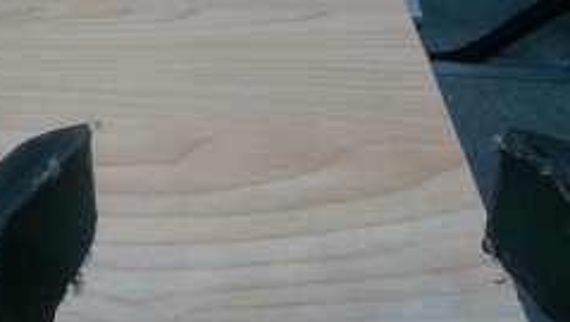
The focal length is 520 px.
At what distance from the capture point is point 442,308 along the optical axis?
14.5 cm

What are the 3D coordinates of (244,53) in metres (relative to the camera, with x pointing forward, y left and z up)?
(0.230, 0.019, 0.048)

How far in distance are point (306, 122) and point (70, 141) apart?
121 mm

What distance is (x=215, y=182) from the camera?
0.567 ft

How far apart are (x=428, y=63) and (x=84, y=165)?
17.9 centimetres

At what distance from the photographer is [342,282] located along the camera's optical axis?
14.9 centimetres

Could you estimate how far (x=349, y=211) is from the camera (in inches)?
6.60

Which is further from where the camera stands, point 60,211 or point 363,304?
point 363,304

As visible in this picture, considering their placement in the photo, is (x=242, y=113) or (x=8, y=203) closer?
(x=8, y=203)

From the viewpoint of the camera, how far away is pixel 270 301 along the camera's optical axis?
0.143 m

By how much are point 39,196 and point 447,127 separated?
0.161 metres

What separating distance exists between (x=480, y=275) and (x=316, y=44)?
12.8cm

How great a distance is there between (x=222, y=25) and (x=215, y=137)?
8.3cm

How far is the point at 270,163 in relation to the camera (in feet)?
0.595

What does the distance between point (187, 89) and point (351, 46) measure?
0.263 ft

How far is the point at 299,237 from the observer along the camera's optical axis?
0.159 meters

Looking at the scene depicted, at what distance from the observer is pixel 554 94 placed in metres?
1.310

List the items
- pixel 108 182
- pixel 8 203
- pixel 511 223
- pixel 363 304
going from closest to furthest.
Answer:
1. pixel 8 203
2. pixel 511 223
3. pixel 363 304
4. pixel 108 182

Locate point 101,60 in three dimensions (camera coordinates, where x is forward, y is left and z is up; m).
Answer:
(0.221, 0.081, 0.044)

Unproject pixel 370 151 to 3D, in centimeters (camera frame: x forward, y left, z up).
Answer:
(18.9, -3.0, 0.4)

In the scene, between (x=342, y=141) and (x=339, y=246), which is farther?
(x=342, y=141)

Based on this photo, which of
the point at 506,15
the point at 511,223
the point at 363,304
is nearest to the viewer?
the point at 511,223

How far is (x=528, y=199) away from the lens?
8.8 centimetres
